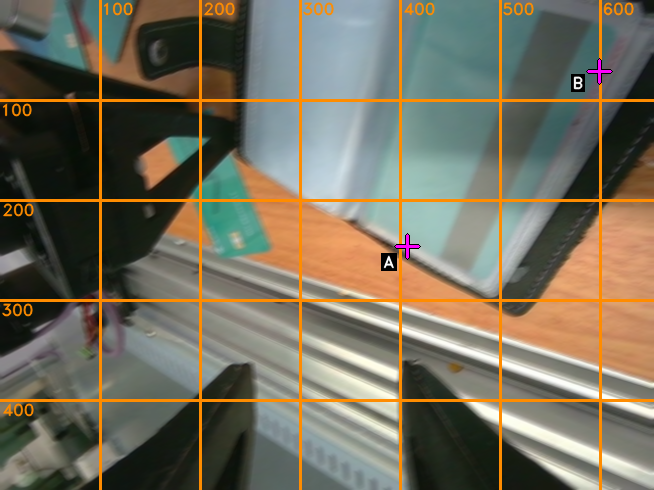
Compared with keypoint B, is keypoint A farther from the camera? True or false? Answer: True.
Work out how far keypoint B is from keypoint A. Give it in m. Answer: 0.083 m.
